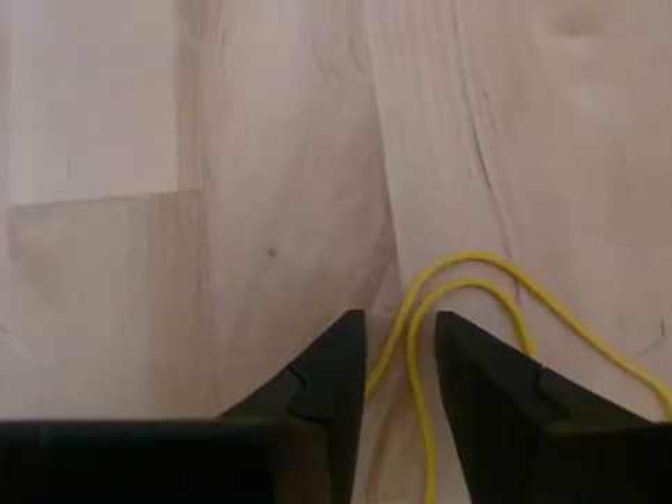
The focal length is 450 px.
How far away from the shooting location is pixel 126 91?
0.110 m

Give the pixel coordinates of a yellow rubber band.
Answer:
(471, 258)

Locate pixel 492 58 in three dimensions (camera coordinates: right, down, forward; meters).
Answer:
(0.040, -0.050, 0.114)

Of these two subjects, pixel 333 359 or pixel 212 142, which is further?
pixel 212 142

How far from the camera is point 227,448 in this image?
0.115 ft

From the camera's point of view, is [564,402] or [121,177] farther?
[121,177]

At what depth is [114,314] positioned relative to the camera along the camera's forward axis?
10.2 centimetres

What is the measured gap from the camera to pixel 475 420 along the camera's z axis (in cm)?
7.7

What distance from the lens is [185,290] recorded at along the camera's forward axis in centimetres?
10.3

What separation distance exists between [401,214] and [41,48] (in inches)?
3.71

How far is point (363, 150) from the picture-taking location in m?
0.109

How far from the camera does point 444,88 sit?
0.368ft

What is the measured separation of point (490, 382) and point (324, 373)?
0.026 metres

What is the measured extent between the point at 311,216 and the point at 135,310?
44mm

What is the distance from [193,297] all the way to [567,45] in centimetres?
11.3

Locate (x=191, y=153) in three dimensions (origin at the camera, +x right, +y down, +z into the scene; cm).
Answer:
(-3.4, -2.3, 10.8)

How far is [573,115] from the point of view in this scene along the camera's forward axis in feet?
0.367

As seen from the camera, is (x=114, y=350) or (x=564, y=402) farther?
(x=114, y=350)
